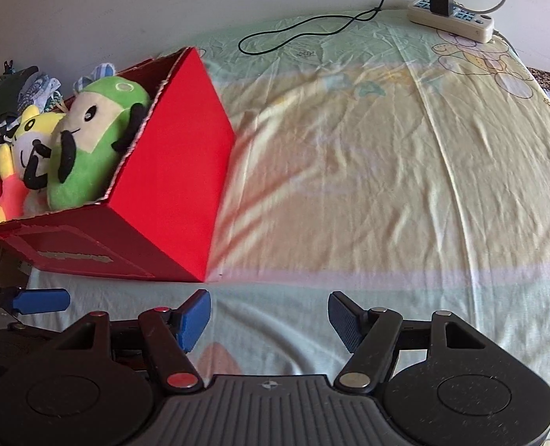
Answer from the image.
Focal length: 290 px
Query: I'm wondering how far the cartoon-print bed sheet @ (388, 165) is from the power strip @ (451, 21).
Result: 369 mm
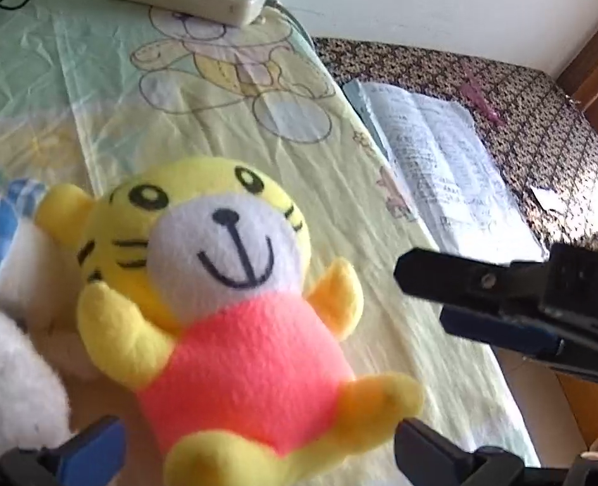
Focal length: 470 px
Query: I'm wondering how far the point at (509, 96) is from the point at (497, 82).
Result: 38 mm
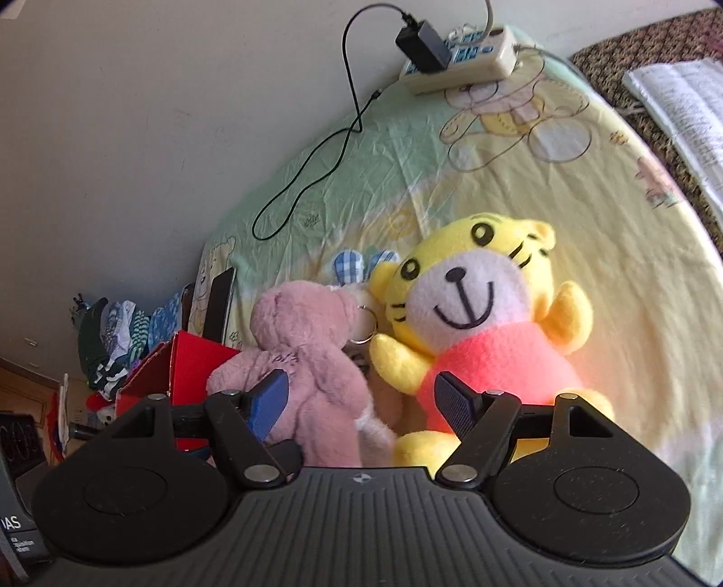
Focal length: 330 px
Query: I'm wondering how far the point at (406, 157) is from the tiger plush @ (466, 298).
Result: 260 mm
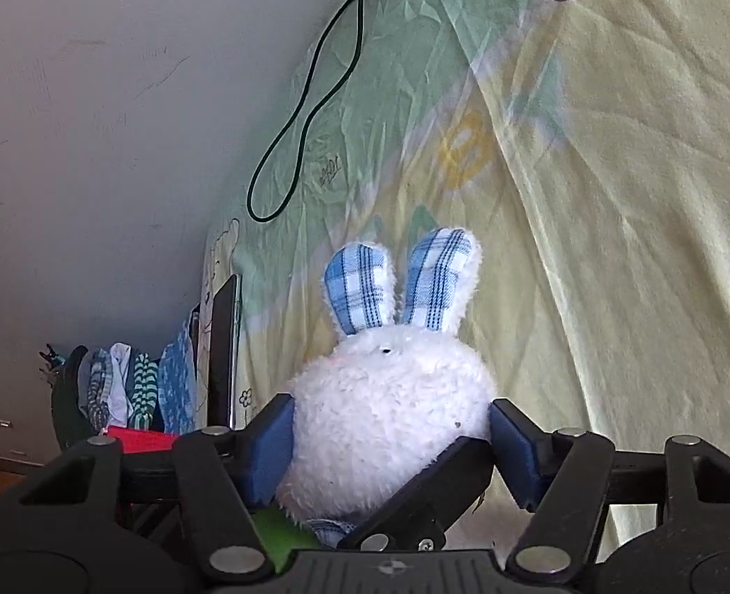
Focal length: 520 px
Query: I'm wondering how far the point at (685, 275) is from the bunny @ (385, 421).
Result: 97 mm
